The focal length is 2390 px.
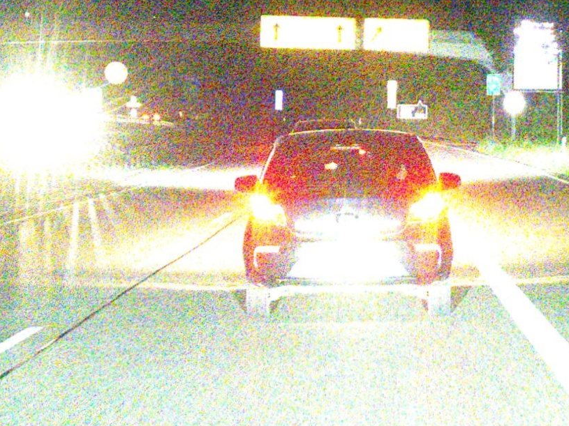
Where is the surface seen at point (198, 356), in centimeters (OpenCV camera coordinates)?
(-57, 94, 1588)

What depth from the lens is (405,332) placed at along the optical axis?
683 inches

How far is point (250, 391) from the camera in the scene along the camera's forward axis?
45.1 feet

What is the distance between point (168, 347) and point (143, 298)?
4.58 meters

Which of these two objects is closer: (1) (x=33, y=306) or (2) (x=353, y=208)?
(2) (x=353, y=208)

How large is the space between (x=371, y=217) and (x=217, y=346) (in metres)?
1.59

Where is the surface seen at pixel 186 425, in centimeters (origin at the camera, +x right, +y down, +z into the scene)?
(-49, 107, 1218)

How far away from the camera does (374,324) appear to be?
18115mm

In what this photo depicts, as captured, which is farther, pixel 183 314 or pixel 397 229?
pixel 183 314

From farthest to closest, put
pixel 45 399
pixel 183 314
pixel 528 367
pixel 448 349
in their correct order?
1. pixel 183 314
2. pixel 448 349
3. pixel 528 367
4. pixel 45 399

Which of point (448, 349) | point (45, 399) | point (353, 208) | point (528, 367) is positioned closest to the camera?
point (45, 399)

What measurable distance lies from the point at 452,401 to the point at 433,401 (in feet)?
0.66

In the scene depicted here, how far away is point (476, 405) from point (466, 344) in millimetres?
3498

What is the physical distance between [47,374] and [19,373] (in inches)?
8.3

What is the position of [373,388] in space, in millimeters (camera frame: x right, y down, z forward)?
(510, 1003, 13782)

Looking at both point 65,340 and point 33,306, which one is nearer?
point 65,340

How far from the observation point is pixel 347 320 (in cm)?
1845

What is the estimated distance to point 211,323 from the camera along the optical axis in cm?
1848

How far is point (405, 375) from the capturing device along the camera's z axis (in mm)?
14574

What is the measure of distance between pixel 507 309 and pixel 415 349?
326 centimetres

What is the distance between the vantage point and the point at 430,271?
17228mm

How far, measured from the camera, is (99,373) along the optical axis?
14.8 m

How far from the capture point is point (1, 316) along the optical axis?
1954 cm
